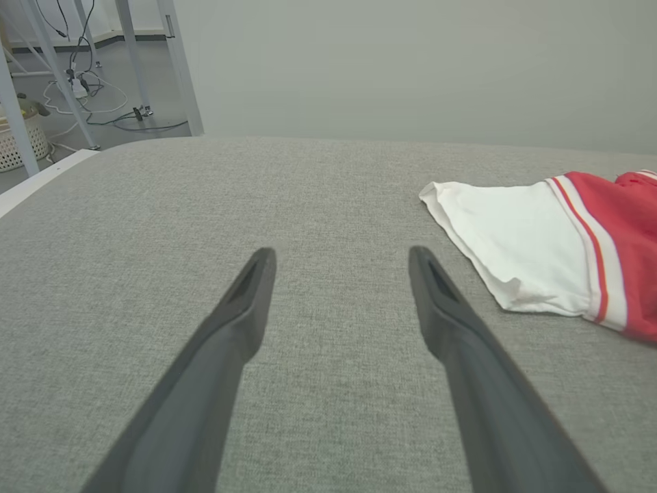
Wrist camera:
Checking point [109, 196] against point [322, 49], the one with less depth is point [109, 196].
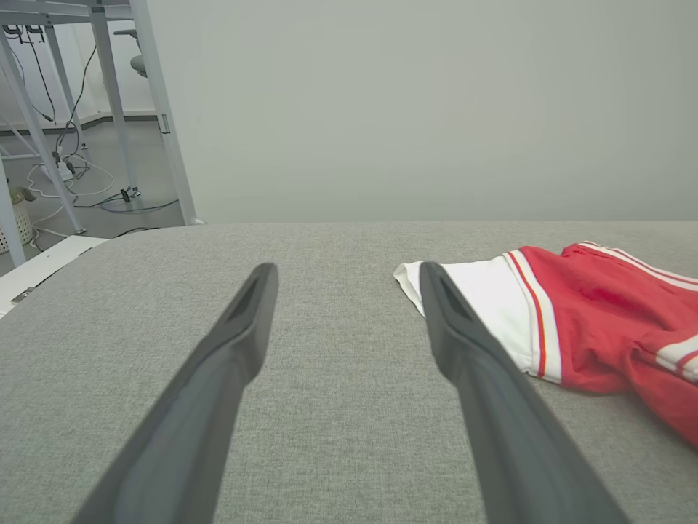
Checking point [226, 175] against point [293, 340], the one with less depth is point [293, 340].
